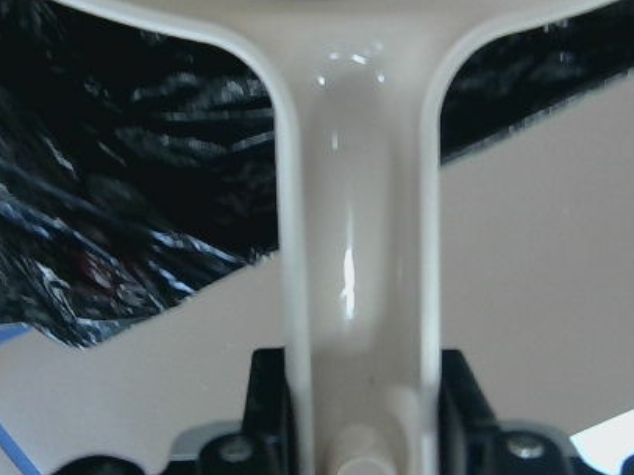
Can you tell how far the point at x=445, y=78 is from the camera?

It's 13.8 cm away.

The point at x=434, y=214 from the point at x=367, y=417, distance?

I'd say 4.3 cm.

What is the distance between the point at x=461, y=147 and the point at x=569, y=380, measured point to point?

I get 23.5 cm.

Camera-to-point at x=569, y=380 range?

The depth is 47.4 cm.

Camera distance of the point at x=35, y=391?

It's about 44.3 cm away.

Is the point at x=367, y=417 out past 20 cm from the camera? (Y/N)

N.

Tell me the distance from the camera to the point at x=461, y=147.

Depth: 30.6 cm.

